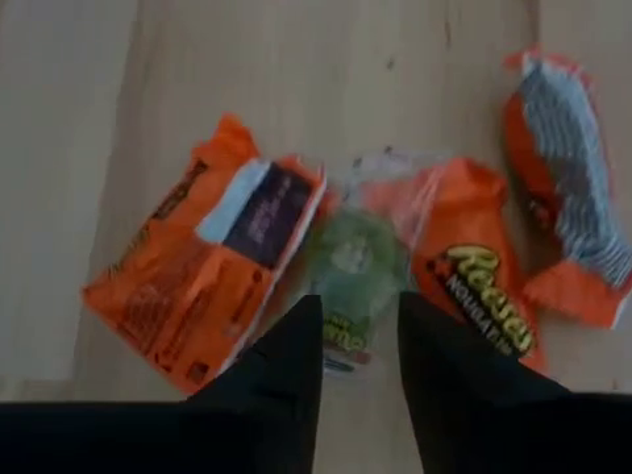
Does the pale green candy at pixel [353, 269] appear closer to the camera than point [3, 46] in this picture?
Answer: yep
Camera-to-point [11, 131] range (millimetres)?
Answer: 138 mm or so.
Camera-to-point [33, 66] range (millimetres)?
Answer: Estimated at 143 mm.
